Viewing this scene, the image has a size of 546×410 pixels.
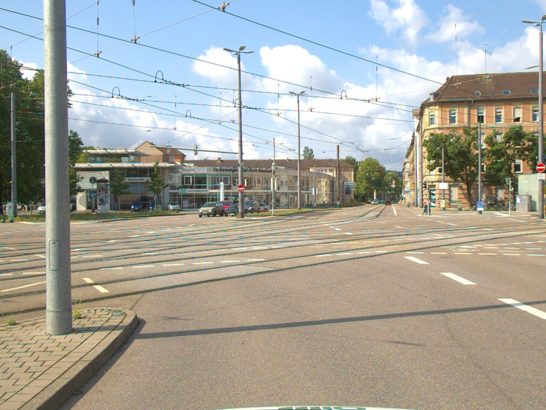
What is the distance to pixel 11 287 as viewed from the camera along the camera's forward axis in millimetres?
10200

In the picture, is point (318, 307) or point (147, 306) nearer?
point (147, 306)

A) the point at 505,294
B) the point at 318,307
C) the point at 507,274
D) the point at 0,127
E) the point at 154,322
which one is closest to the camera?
the point at 154,322

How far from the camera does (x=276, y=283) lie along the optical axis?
10.6 m

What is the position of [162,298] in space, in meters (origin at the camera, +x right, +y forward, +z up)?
(-1.77, 8.94, -1.42)

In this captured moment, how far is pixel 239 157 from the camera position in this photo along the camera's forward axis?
47.9m

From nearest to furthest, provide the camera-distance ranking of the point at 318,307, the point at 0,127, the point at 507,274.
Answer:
the point at 318,307
the point at 507,274
the point at 0,127

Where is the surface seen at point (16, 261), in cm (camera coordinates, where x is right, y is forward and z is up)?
(-694, 1521, -145)

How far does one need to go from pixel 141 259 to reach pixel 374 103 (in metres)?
13.2

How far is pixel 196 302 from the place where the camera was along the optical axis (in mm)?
8511

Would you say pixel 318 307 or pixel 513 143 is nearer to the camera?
pixel 318 307

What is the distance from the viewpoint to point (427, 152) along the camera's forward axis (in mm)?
73891

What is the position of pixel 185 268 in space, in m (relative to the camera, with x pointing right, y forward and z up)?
(-2.04, 12.97, -1.40)

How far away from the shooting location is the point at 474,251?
1680 centimetres

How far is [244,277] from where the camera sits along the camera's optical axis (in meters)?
11.2

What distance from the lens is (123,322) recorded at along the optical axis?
6.55 m

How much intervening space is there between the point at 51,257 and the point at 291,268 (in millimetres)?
7511

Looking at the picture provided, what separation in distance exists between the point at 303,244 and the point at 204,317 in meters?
12.3

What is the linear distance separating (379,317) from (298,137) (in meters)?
62.7

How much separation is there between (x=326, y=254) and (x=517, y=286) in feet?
20.1

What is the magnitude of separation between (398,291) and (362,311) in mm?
1803

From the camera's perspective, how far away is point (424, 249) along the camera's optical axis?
1727 centimetres

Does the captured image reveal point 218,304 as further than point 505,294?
No
